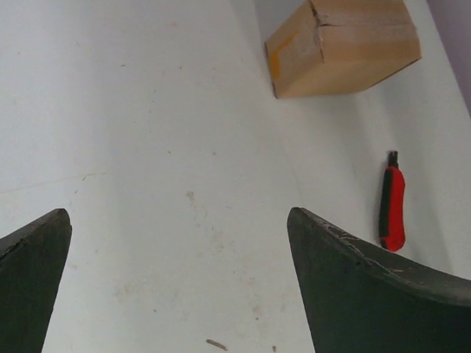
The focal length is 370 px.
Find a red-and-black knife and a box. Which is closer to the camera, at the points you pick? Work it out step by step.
Red-and-black knife: pixel (391, 234), depth ≈ 55.9 cm
Box: pixel (343, 43), depth ≈ 48.2 cm
Comparison: 48.2 < 55.9
Closer: box
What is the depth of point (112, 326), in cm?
42.5
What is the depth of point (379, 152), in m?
0.620
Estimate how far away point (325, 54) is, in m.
0.474
